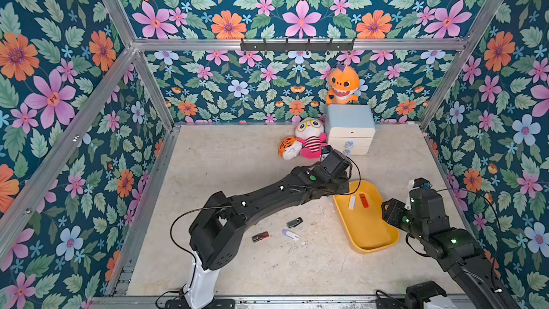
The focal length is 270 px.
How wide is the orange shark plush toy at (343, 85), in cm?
10.6
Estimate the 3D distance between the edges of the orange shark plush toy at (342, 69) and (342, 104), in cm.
13.7
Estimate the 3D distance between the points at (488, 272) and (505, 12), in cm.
78.8
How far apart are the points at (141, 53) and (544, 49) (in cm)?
124.1
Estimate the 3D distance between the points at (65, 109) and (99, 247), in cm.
42.6
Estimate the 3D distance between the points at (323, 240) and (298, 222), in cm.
10.2
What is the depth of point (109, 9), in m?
0.839
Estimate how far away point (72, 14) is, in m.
0.712
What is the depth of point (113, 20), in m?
0.866
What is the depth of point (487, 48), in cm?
89.0
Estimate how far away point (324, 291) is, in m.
0.794
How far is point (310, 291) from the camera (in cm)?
79.5
